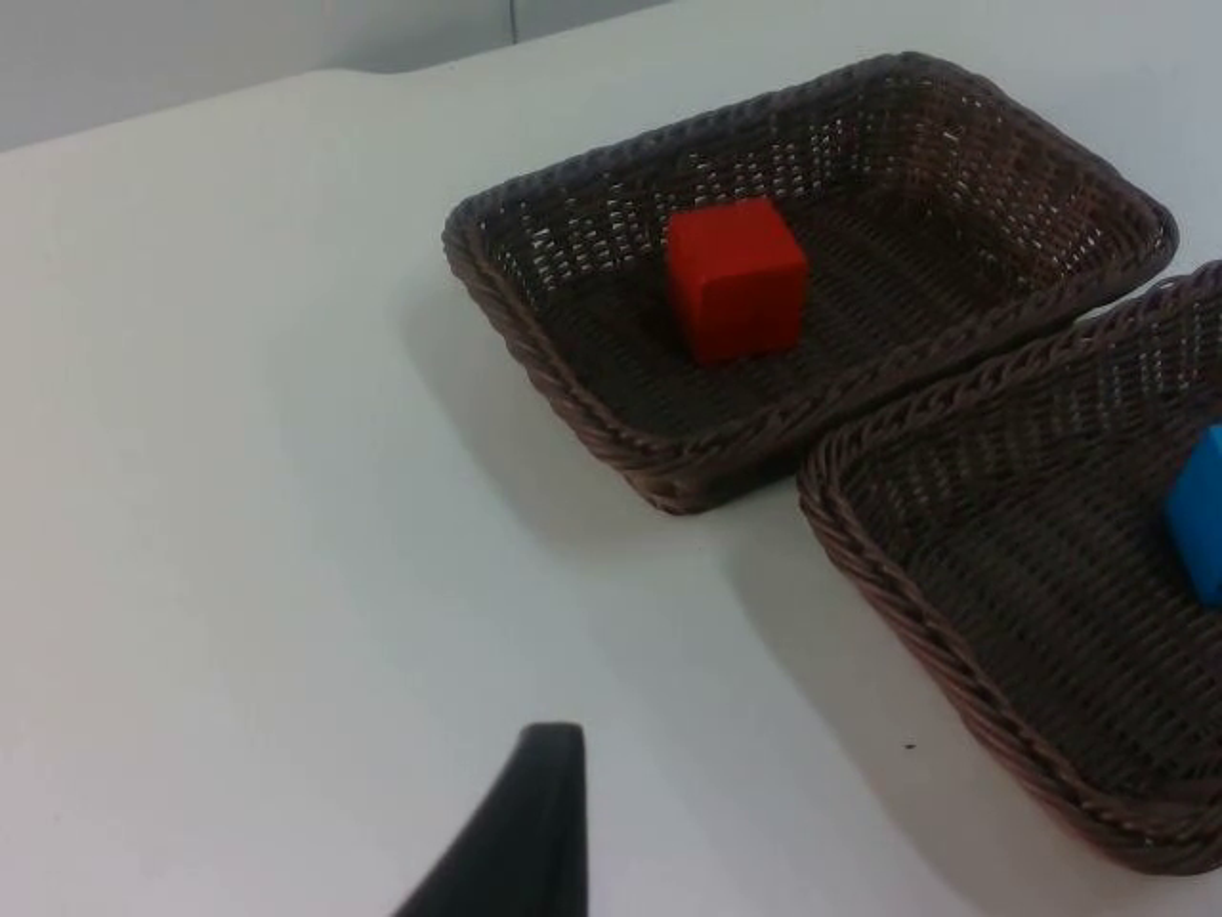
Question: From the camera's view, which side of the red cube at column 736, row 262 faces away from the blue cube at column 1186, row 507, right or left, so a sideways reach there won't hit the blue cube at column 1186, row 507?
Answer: Left.

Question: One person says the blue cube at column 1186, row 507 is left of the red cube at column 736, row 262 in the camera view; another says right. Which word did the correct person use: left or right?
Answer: Right.

